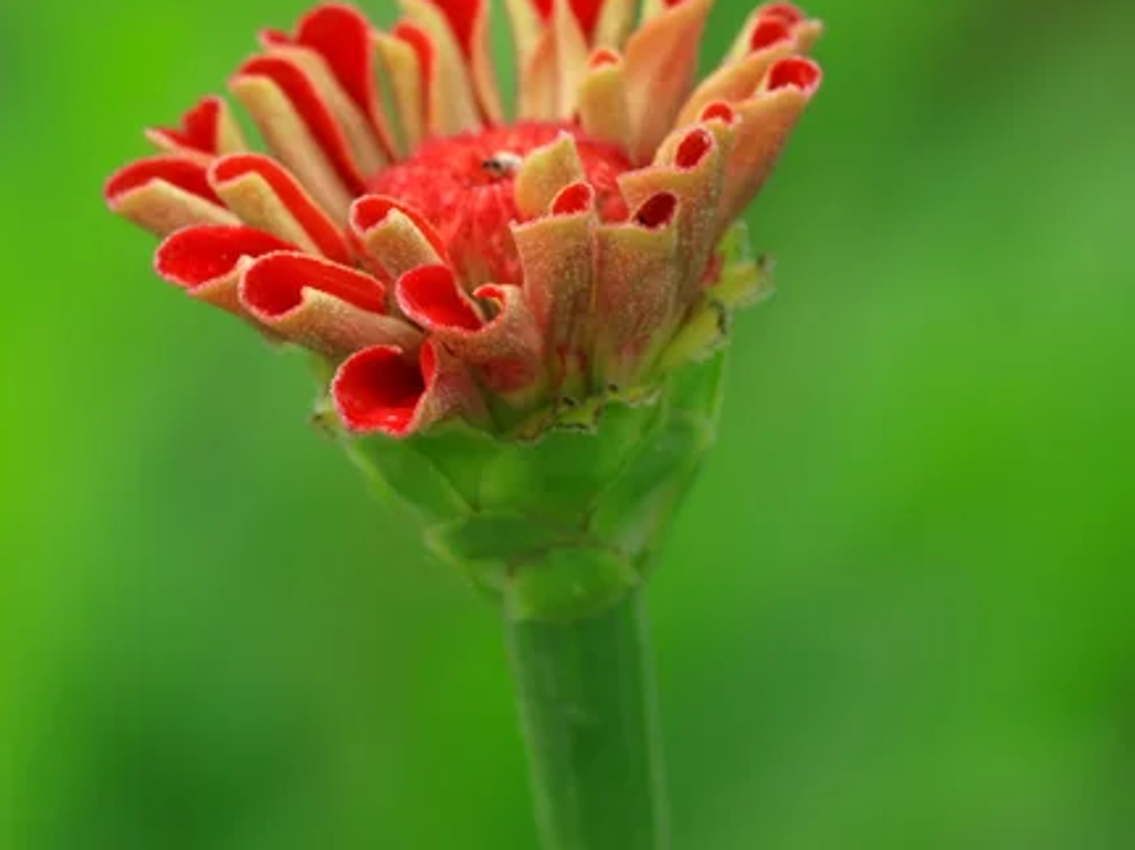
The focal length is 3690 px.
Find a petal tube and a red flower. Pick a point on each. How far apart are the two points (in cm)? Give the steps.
Petal tube: pixel (562, 277), depth ≈ 18.0 cm
Red flower: pixel (480, 190), depth ≈ 19.1 cm
Difference in the image plane ≈ 0.6 cm
Depth difference = 19.1 - 18.0 = 1.1 cm
Straight-line distance = sqrt(difference in the image plane^2 + depth difference^2) = sqrt(0.6^2 + 1.1^2) = 1.3 cm
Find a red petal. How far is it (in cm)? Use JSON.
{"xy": [304, 275], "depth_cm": 18.2}
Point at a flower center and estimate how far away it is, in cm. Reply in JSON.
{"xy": [491, 190], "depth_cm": 19.1}
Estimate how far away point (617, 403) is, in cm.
18.5
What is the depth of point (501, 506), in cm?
18.7
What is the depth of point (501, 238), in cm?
19.0
